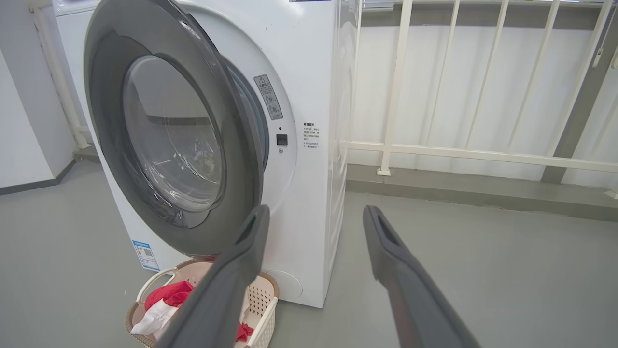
The range from the camera to the white railing at x=435, y=150 is 1192 millimetres.
Comparing the spot at pixel x=272, y=326 with the spot at pixel x=522, y=89, the nearer to the camera is the spot at pixel x=272, y=326.
Depth-wise, the spot at pixel x=450, y=286 exceeds the spot at pixel x=318, y=133 by 261 millimetres.
Looking at the spot at pixel x=495, y=16 and the spot at pixel x=287, y=307, the one further back is the spot at pixel x=495, y=16.
Looking through the camera, the spot at pixel x=173, y=173 is about 583 millimetres away.
